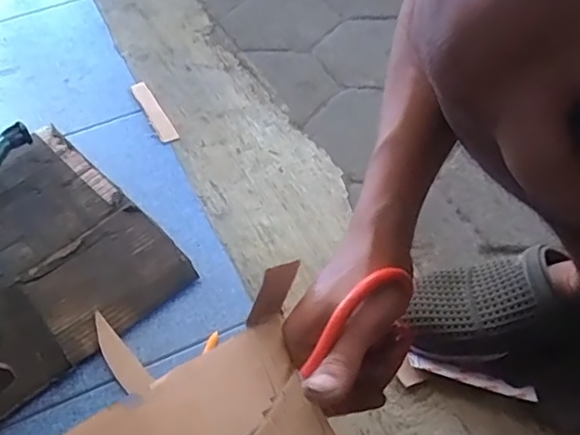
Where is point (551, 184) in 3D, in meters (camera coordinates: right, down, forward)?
(0.154, -0.020, 0.336)

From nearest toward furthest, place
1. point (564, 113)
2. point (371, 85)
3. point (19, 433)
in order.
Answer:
1. point (564, 113)
2. point (19, 433)
3. point (371, 85)

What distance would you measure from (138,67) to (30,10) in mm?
353

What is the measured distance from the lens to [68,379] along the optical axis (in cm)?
52.9

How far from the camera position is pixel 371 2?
1036mm

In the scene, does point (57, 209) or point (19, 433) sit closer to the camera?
point (19, 433)

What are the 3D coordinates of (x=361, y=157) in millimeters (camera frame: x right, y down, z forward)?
(97, -83, 765)

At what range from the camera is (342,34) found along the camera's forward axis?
3.202 feet

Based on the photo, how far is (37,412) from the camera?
0.511 meters

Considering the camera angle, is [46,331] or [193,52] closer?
[46,331]

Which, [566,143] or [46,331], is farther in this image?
[46,331]

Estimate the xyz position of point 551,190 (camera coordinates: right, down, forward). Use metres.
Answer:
(0.156, -0.016, 0.341)

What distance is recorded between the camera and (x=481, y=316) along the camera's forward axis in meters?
0.544

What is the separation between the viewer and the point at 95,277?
58.9 centimetres

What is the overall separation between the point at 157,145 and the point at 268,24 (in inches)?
15.33

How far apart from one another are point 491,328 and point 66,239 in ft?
1.538

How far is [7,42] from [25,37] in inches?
1.25

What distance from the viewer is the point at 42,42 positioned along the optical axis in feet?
3.160

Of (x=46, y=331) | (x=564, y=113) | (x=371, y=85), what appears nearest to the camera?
(x=564, y=113)

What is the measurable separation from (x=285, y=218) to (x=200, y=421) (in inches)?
14.58

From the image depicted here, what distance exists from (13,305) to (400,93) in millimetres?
447

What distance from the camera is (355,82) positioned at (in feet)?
2.902

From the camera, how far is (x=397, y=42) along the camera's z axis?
40.8 centimetres
